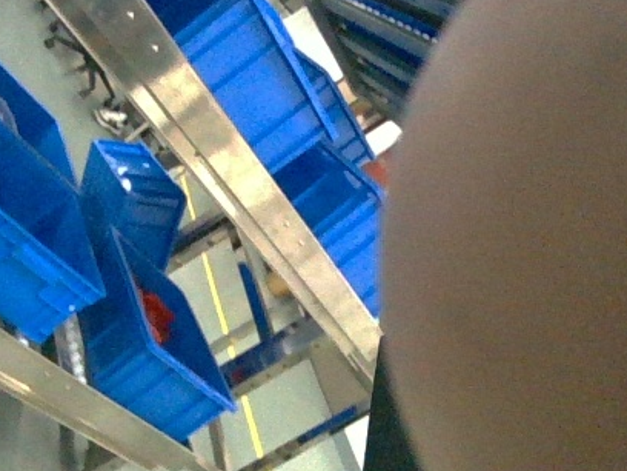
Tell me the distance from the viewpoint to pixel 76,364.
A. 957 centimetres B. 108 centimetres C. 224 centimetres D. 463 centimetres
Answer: B
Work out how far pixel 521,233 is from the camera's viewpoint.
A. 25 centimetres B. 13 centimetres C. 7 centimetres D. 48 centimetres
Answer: C
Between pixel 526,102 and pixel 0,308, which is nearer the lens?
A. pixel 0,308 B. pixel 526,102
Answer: B
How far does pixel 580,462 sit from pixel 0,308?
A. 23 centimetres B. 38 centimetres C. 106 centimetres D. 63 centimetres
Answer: C
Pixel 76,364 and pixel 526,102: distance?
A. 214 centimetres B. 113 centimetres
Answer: B
